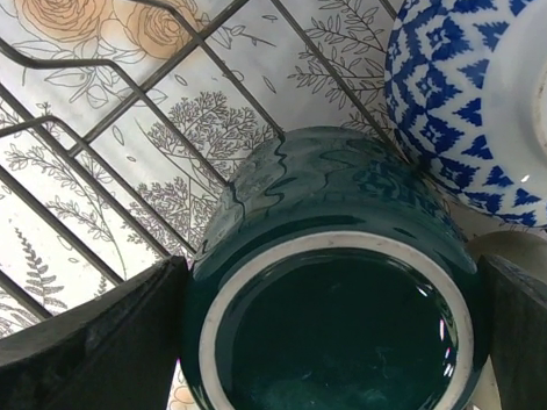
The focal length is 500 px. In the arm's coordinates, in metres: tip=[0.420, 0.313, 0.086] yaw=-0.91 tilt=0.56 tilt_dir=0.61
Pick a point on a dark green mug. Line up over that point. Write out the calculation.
Dark green mug: at (337, 336)
Spot straight below the gripper: (334, 263)
Offset right in the picture ≈ 0.000 m
Offset up in the picture ≈ -0.006 m
Picture right, in the arm's axes = (cos(yaw), sin(yaw)) = (cos(-0.91), sin(-0.91)) = (0.614, -0.790)
Picture up, in the arm's axes = (-sin(yaw), cos(yaw)) = (0.790, 0.614)
Move = offset right × picture right + offset up × picture up = 0.000 × (0.614, -0.790) + (-0.006) × (0.790, 0.614) = (-0.005, -0.004) m
Goal = tip + move = (0.420, 0.313) + (-0.005, -0.004) = (0.415, 0.309) m
Distance to move = √((-0.005)² + (-0.004)²) = 0.006 m
Already lined up (within 0.02 m)? 0.006 < 0.02, so yes
